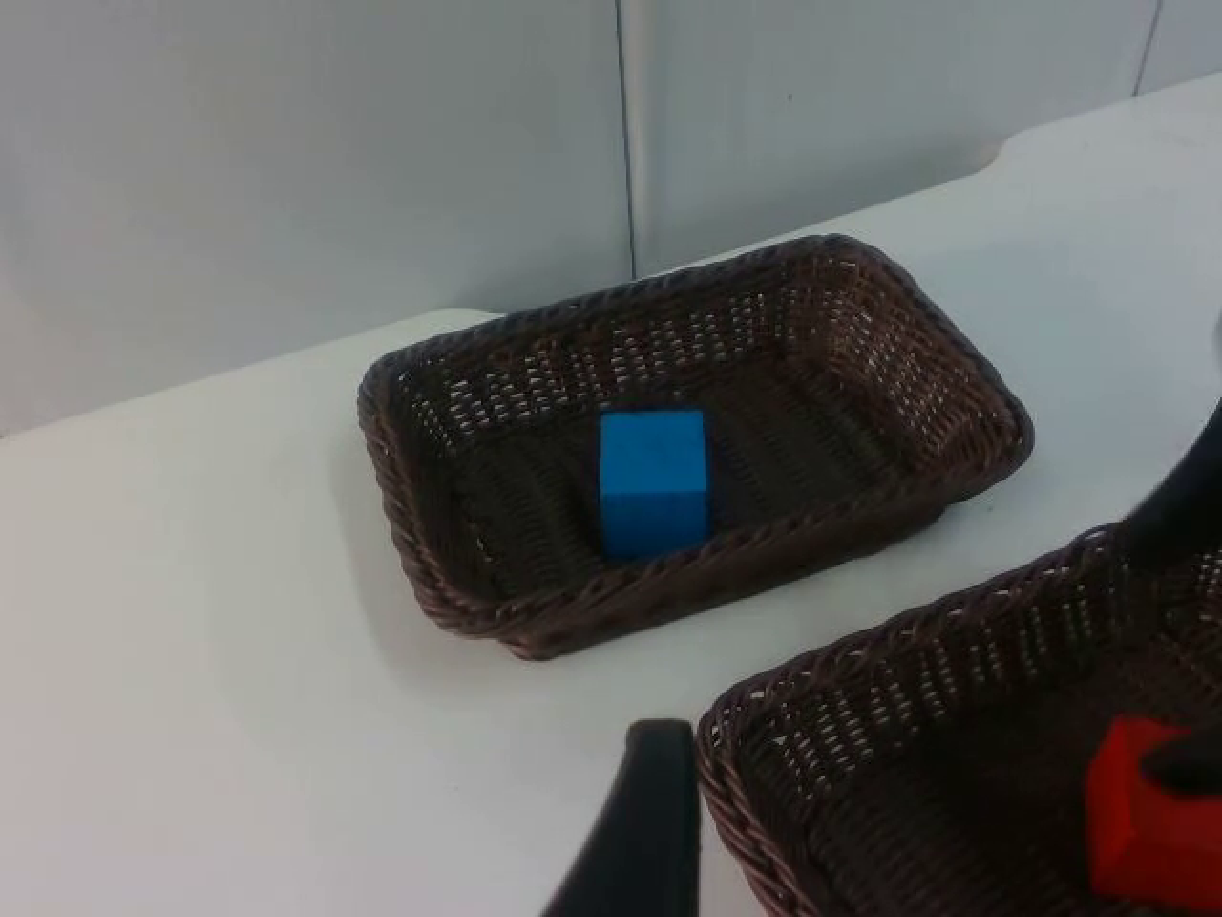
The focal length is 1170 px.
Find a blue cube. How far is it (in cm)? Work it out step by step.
Pixel: (653, 484)
Endpoints: (598, 485), (709, 485)
Span in pixels = 709 - 598 = 111 px
Real span ≈ 5.0 cm
Depth = focal length · real span / span in pixels = 1170 · 5.0 / 111 = 52.7 cm
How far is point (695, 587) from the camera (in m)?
0.522
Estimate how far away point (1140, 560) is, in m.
0.418
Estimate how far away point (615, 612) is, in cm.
51.9
